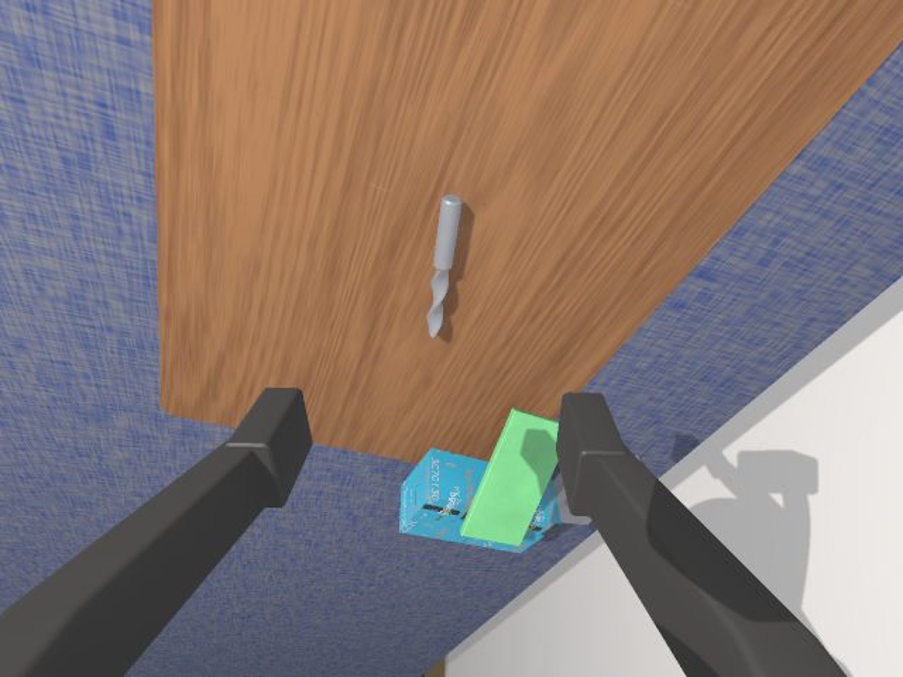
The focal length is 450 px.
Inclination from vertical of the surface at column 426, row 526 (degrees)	90°
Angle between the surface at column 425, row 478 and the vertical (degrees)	0°
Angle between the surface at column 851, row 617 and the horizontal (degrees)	90°
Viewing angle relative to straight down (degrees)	43°
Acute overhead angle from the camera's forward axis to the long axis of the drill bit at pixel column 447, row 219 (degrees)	10°
